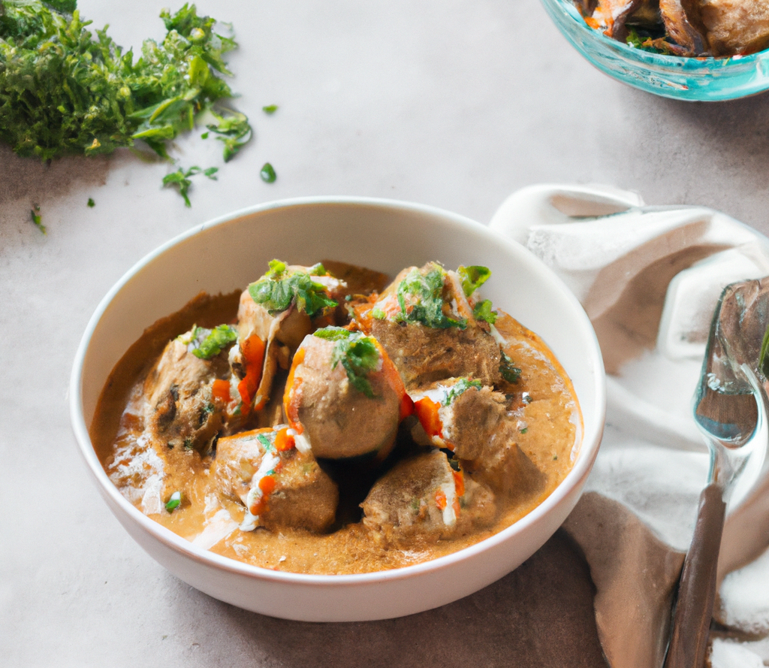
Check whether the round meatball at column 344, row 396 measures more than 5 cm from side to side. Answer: Nope.
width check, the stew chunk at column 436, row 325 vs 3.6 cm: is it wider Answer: Yep.
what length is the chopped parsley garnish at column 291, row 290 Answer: 3.1 cm.
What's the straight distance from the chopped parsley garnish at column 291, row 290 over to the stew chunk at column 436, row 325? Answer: 5.0 cm.
